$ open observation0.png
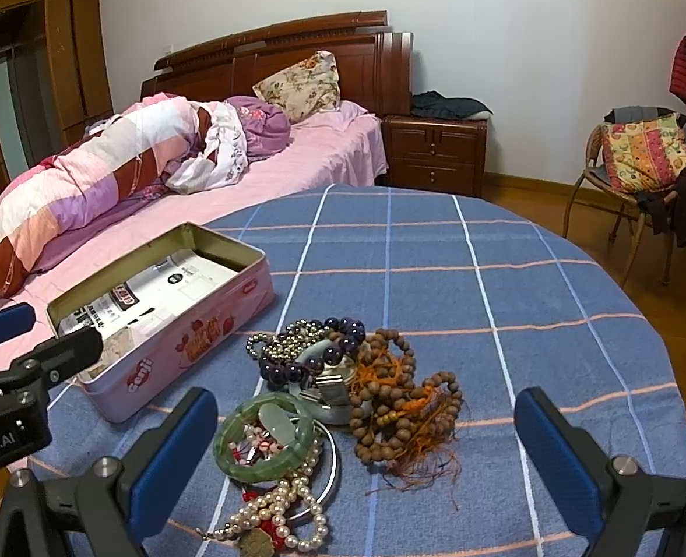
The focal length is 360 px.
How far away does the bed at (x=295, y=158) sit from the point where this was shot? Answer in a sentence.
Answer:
The bed at (x=295, y=158) sits 1.236 meters from the camera.
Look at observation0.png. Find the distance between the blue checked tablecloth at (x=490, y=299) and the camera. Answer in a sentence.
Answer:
The blue checked tablecloth at (x=490, y=299) appears at a camera distance of 0.302 meters.
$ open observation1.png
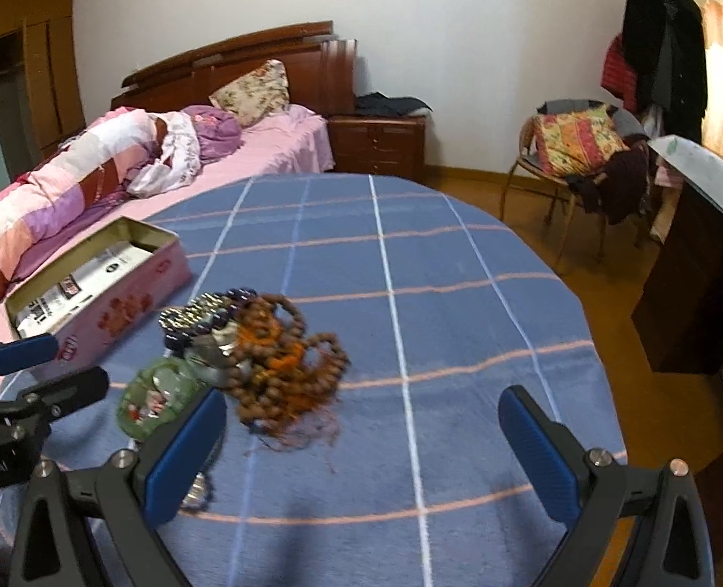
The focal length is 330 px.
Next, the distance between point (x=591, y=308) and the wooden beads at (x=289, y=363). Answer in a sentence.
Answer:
Between point (x=591, y=308) and the wooden beads at (x=289, y=363), the distance is 1.287 meters.
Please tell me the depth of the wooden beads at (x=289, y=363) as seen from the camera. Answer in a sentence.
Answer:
The camera is separated from the wooden beads at (x=289, y=363) by 0.178 meters.
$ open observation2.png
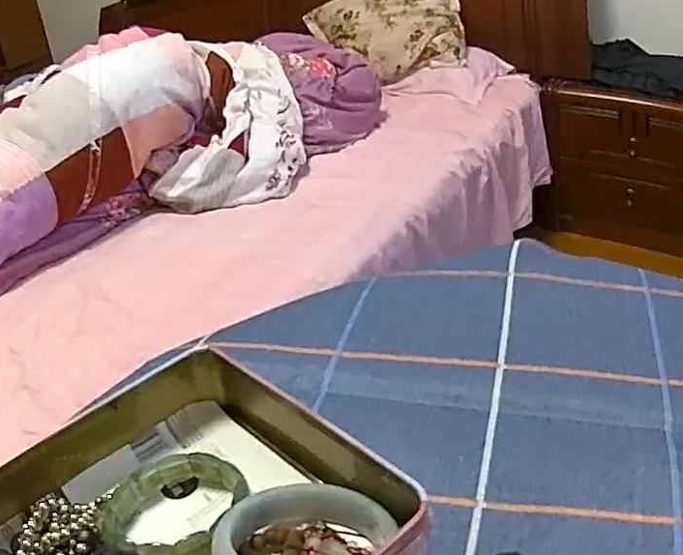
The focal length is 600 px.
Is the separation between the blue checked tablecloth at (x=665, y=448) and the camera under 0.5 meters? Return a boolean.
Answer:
True
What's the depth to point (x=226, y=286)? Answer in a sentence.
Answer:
Relative to the camera, point (x=226, y=286) sits at a depth of 0.740 meters.
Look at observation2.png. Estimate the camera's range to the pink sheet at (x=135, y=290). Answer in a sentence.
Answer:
In camera coordinates, the pink sheet at (x=135, y=290) has a depth of 0.770 meters.
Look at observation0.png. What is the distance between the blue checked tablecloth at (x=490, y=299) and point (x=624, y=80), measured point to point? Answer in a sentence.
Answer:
The Euclidean distance from the blue checked tablecloth at (x=490, y=299) to point (x=624, y=80) measures 2.123 meters.
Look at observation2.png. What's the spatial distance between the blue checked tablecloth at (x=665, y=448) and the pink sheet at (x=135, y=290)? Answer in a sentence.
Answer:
A string stretched from the blue checked tablecloth at (x=665, y=448) to the pink sheet at (x=135, y=290) would measure 0.683 meters.
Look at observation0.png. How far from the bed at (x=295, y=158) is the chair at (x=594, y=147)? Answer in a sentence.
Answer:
The 3D distance between the chair at (x=594, y=147) and the bed at (x=295, y=158) comes to 1.214 meters.
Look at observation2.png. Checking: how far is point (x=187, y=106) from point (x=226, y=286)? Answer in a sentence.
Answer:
Taking depth into account, point (x=187, y=106) and point (x=226, y=286) are 0.468 meters apart.
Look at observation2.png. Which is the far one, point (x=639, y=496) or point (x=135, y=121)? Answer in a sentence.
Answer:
Of point (x=639, y=496) and point (x=135, y=121), the one farther from the camera is point (x=135, y=121).
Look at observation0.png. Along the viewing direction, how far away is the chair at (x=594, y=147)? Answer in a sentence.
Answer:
The camera sees the chair at (x=594, y=147) at a depth of 1.140 meters.
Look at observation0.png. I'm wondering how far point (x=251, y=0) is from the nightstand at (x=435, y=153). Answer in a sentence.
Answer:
The estimated distance from point (x=251, y=0) to the nightstand at (x=435, y=153) is 1.599 meters.
